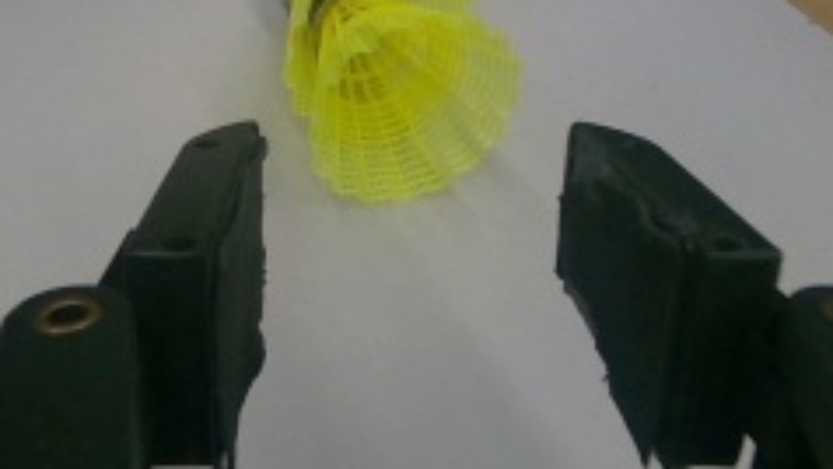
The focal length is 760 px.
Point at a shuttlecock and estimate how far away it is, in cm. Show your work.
Pixel: (397, 71)
Edge pixels: (285, 73), (516, 73)
Size in pixels = 516 - 285 = 231 px
True size: about 7.0 cm
Depth = focal length * true size / size in pixels = 760 * 7.0 / 231 = 23.0 cm
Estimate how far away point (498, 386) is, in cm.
20.1
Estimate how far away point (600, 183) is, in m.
0.090
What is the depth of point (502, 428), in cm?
19.3
